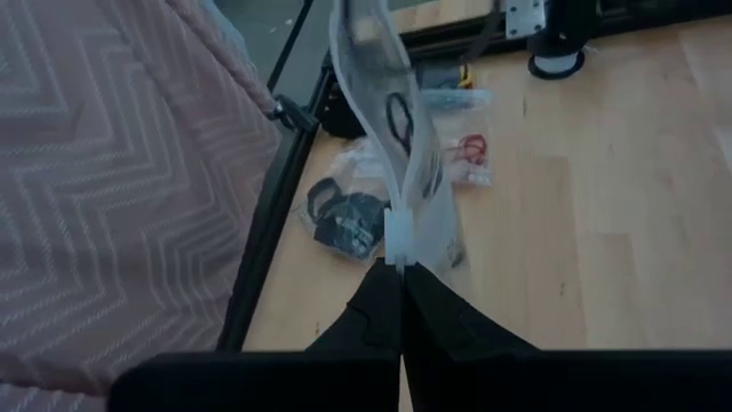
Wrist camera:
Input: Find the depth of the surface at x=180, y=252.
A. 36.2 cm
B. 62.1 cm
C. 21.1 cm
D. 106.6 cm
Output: D.
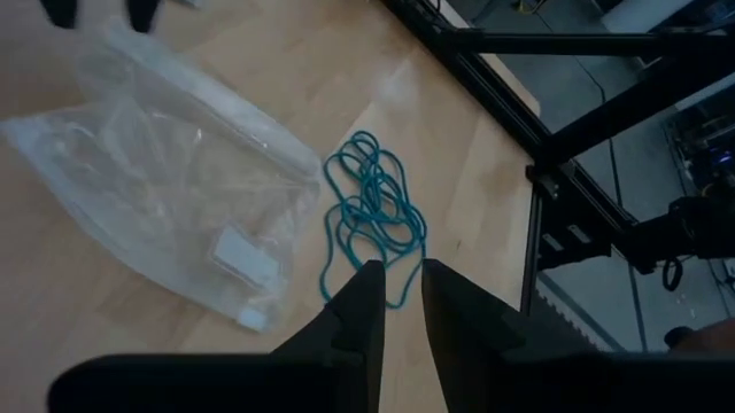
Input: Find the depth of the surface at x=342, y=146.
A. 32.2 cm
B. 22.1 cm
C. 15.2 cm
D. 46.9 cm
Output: A.
